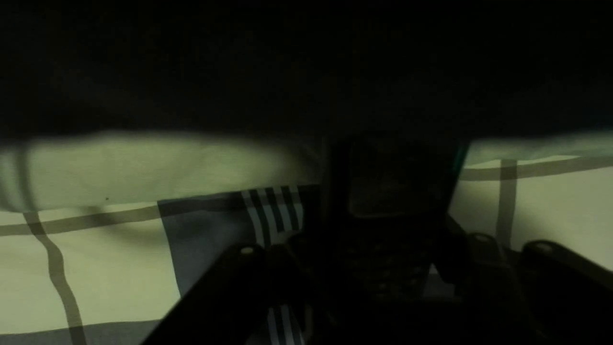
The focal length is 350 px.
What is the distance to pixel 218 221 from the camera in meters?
0.240

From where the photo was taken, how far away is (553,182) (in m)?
0.220

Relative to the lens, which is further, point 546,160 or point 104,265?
point 104,265

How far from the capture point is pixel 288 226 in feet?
0.784

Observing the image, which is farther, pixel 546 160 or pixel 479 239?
pixel 546 160

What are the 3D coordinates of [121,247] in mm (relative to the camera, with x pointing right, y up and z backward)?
(-130, -51, -245)

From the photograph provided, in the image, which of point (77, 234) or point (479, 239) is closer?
point (479, 239)

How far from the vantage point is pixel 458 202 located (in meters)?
0.226

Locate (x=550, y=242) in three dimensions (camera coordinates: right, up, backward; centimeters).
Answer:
(8.3, -2.3, -12.0)

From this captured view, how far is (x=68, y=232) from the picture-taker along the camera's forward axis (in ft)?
0.794

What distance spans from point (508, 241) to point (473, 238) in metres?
0.132

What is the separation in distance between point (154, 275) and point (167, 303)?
2.3 cm

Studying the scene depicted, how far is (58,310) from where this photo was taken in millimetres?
259

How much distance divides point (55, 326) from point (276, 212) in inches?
7.51

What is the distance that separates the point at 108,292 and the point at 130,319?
26mm

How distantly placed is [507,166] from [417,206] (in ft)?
0.415

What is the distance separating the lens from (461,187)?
22.4 centimetres

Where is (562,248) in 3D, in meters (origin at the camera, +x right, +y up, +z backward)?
(0.086, -0.025, -0.118)

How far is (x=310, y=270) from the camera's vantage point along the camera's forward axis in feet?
0.330

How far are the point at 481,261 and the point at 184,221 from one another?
19.2 cm

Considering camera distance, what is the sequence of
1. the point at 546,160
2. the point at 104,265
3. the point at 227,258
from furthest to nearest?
the point at 104,265 → the point at 546,160 → the point at 227,258

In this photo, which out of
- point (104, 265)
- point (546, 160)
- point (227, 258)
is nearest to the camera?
point (227, 258)

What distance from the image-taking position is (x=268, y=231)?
0.240 metres
